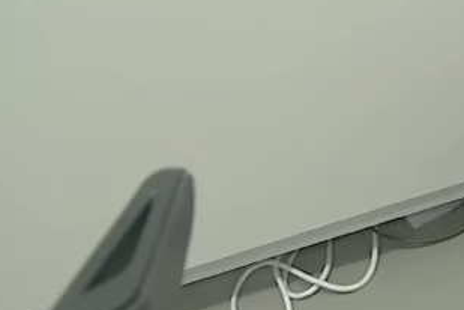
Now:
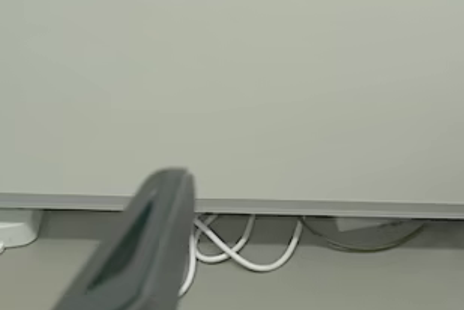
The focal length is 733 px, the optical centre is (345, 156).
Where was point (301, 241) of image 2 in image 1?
[381, 251]
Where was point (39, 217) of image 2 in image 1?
hidden
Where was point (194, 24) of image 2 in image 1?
[210, 87]
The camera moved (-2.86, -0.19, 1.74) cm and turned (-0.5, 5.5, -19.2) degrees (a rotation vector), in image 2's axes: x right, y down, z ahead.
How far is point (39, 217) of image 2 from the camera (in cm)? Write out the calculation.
Match in image 1: hidden, so can't triangulate
Depth ≈ 92.3 cm
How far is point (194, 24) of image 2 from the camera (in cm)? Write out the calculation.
Match in image 1: (210, 87)
Lens distortion: small
With the camera's turn undone = (210, 87) rotated by (0.5, -5.5, 19.2) degrees = (169, 26)
Disparity in x = 169 - 194 = -25 px
Pixels from centre = 169 - 345 = -176 px
Depth = (focal length · move right - pixels from centre · move ahead) / disparity = (733 · (-2.86) - (-176) · 1.74) / (-25) = (-2096.38 - (-306.24)) / (-25) = -1790.14 / (-25) = 71.6 cm
